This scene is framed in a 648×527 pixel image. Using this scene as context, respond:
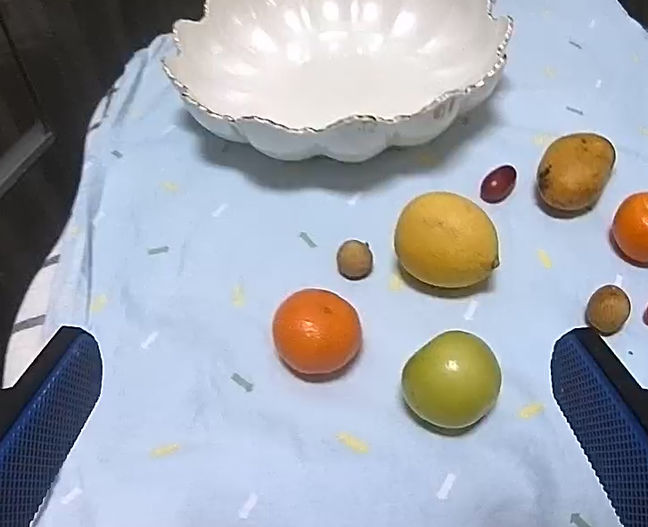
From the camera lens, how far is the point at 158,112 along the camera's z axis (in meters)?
0.460

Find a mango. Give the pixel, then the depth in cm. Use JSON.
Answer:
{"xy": [576, 171], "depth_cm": 32.4}

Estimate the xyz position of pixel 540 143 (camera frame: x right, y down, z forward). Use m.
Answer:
(0.166, -0.088, 0.388)

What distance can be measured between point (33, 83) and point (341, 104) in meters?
0.376

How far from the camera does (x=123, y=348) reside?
1.033 ft

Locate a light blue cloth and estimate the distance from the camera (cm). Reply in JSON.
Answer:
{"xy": [242, 505], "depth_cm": 25.1}

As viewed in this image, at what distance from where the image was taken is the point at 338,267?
0.334 m

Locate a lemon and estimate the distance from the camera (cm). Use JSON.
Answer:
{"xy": [446, 239], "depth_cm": 29.1}

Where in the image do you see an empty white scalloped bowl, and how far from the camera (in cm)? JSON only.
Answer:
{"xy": [332, 55], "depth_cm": 48.6}

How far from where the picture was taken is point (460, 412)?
24.2cm

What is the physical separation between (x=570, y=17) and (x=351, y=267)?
15.66 inches

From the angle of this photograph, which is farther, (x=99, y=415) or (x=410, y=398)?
(x=99, y=415)

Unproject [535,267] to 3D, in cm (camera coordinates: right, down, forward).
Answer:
(13.0, 0.6, 32.2)

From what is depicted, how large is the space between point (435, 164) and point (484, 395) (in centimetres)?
20.0

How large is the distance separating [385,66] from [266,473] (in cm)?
36.1

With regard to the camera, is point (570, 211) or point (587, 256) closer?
point (587, 256)

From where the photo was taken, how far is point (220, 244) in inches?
14.25

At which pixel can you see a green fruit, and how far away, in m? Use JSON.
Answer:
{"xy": [450, 379], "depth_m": 0.240}

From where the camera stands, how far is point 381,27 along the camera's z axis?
496mm

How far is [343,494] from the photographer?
25.0 centimetres

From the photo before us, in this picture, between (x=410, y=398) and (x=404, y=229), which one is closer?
(x=410, y=398)

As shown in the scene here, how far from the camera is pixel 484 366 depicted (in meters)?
0.242
